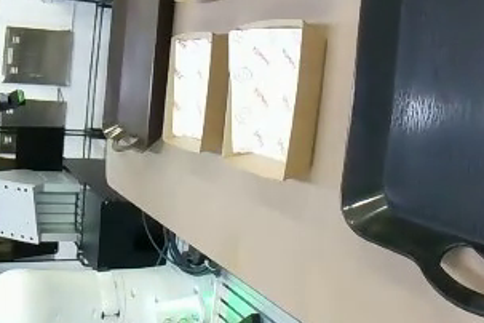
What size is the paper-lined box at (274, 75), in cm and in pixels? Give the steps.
True size ~ 14.6 cm
Endpoints: (269, 176), (278, 21)
Size in the image = sqrt((278 - 269)**2 + (176 - 21)**2) = 155 px
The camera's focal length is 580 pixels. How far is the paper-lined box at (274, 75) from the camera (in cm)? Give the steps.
Depth = focal length * true size / size in the image = 580 * 14.6 / 155 = 54.6 cm
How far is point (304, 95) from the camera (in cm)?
50.8
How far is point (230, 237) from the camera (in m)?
0.671
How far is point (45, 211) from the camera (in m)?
2.040
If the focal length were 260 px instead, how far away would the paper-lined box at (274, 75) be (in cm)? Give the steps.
Depth = focal length * true size / size in the image = 260 * 14.6 / 155 = 24.5 cm
